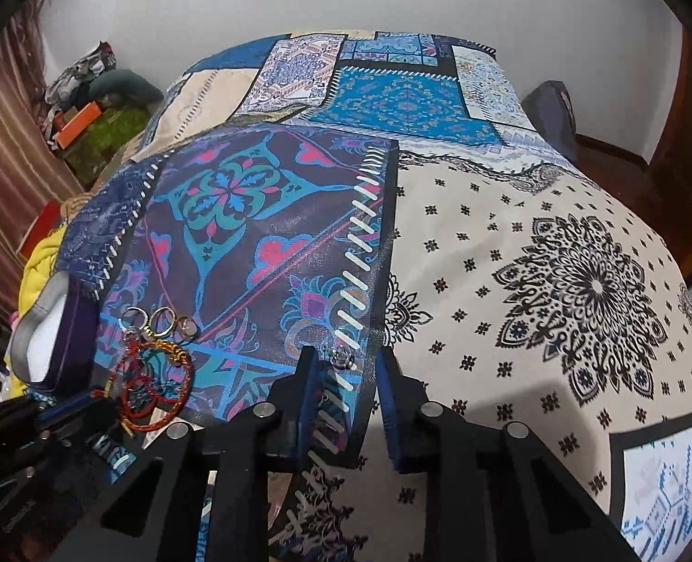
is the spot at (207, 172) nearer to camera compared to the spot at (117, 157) yes
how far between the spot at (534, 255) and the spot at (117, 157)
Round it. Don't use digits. one hundred thirty centimetres
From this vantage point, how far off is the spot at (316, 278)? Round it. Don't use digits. fourteen centimetres
